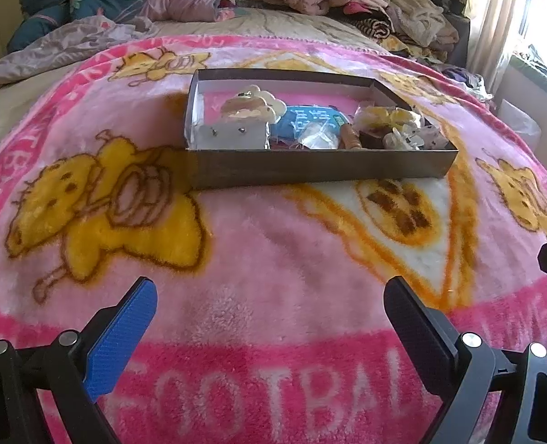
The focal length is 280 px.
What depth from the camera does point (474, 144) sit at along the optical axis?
39.0 centimetres

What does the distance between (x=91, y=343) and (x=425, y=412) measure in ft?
0.66

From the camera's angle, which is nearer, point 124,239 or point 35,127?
point 124,239

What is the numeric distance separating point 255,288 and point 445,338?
0.447 feet

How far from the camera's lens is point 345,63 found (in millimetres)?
590

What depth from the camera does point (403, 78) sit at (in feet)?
1.96

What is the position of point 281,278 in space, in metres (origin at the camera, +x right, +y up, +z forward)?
(0.006, -0.039, 0.195)

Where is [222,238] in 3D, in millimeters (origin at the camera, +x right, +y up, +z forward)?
(-38, -13, 209)

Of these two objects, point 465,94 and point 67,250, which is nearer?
point 67,250

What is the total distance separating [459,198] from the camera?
0.914 ft

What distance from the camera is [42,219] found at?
0.623ft

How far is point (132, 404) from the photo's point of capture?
127mm

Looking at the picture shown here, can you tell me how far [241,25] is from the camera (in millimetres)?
910

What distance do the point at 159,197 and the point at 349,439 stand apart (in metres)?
0.24

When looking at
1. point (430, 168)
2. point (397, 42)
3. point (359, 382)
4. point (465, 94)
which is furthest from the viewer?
point (397, 42)

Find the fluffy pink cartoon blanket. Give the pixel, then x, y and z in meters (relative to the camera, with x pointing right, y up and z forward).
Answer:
(269, 269), at (-0.003, -0.034, 0.198)

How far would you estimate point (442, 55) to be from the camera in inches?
54.49

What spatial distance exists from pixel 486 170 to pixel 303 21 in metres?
1.21
